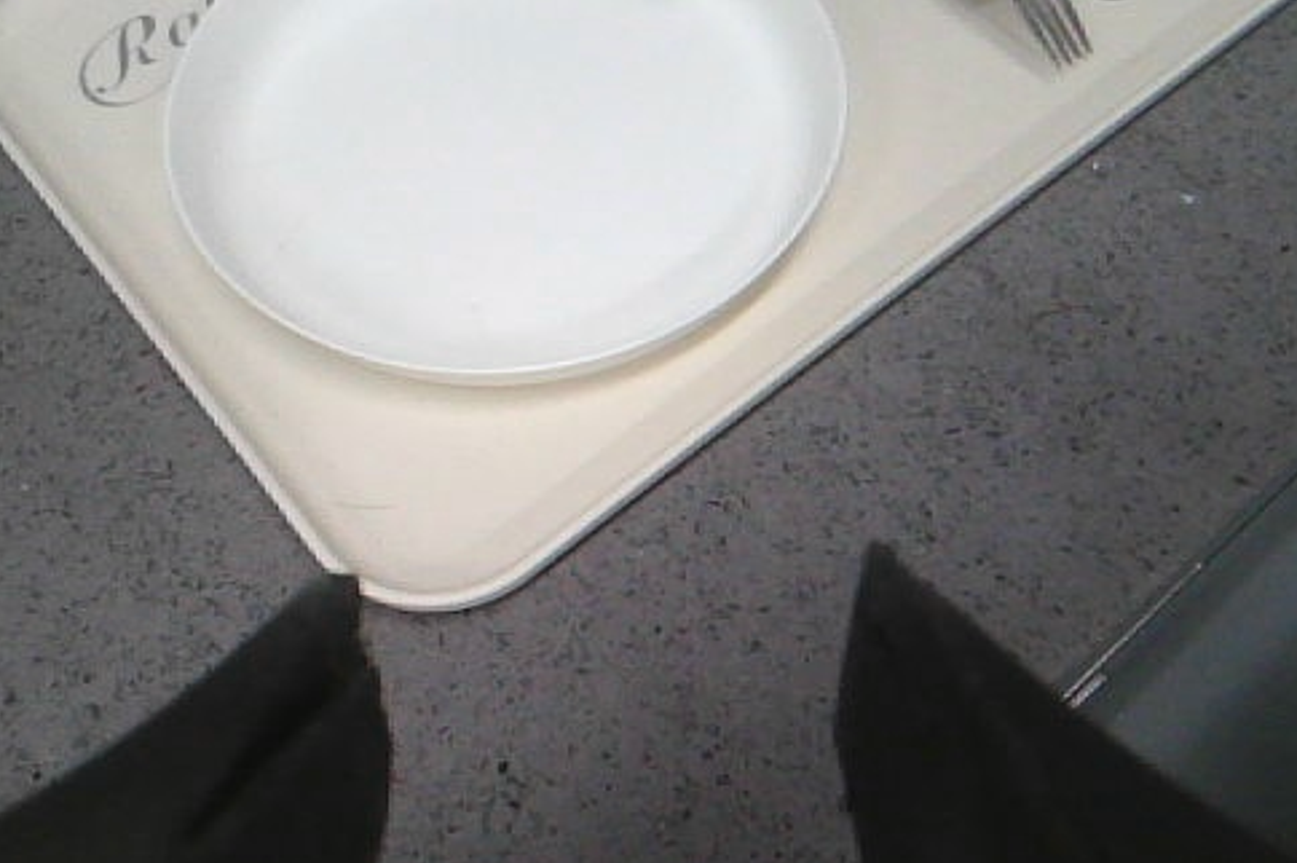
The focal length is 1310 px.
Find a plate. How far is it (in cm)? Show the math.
Position in the image: (499, 124)
Endpoints: (167, 124), (842, 124)
Size in the image = 842 - 167 = 675 px
Actual size: about 18.3 cm
Distance from the camera = focal length * actual size / size in the image = 1310 * 18.3 / 675 = 35.5 cm
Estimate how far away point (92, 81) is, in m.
0.39
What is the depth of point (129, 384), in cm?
33.5
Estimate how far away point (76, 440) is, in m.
0.33
